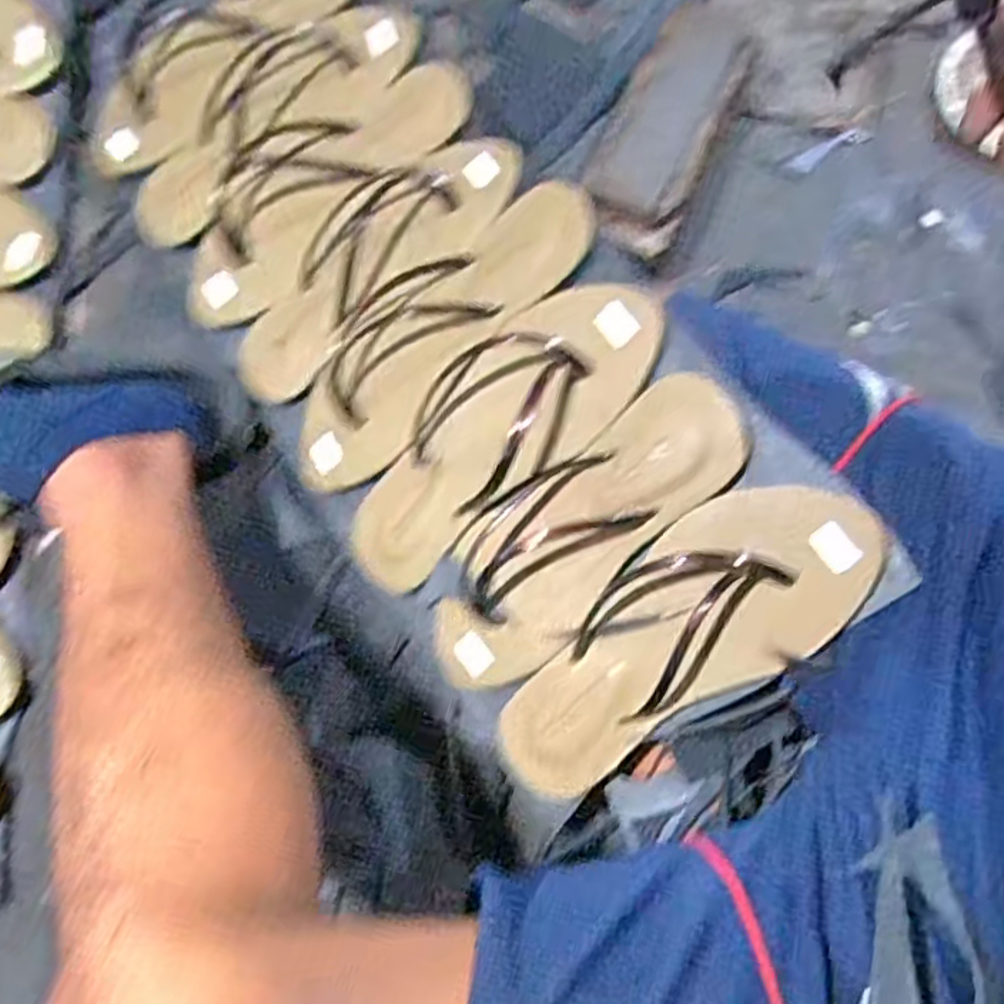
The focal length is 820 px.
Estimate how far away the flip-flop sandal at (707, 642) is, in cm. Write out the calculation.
Edges: (499, 743), (874, 515)
True size ≈ 24.9 cm
Apparent size = √((874 - 499)² + (743 - 515)²) = 439 px
Distance from the camera = focal length × true size / apparent size = 820 × 24.9 / 439 = 46.5 cm
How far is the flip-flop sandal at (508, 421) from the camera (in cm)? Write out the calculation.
Edges: (351, 547), (651, 297)
True size ≈ 23.7 cm
Apparent size = √((651 - 351)² + (547 - 297)²) = 391 px
Distance from the camera = focal length × true size / apparent size = 820 × 23.7 / 391 = 49.7 cm
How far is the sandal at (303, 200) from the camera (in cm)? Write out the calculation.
Edges: (194, 317), (455, 66)
True size ≈ 25.9 cm
Apparent size = √((455 - 194)² + (317 - 66)²) = 362 px
Distance from the camera = focal length × true size / apparent size = 820 × 25.9 / 362 = 58.7 cm
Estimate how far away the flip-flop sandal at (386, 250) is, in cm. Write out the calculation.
Edges: (240, 376), (513, 147)
True size ≈ 24.5 cm
Apparent size = √((513 - 240)² + (376 - 147)²) = 356 px
Distance from the camera = focal length × true size / apparent size = 820 × 24.5 / 356 = 56.4 cm
